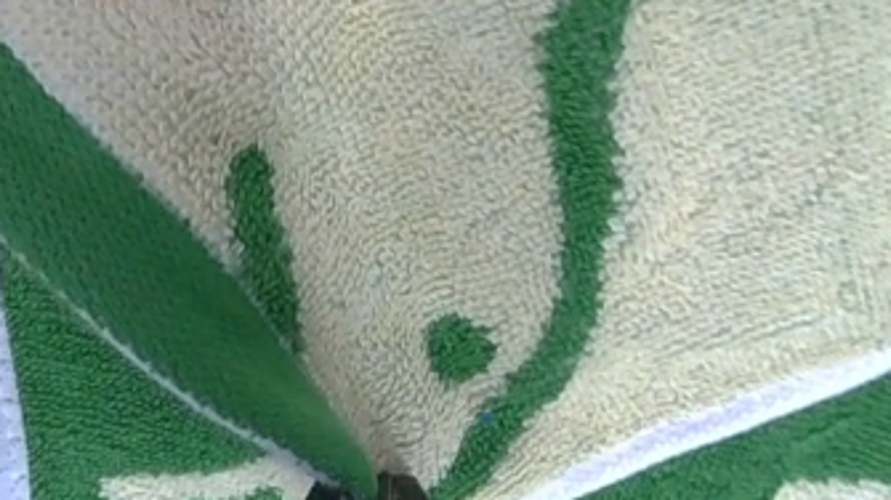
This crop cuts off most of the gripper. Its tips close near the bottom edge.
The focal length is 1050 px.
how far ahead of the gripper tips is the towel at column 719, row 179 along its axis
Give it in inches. 1.0
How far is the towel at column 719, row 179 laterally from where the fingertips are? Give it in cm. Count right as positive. 4.7
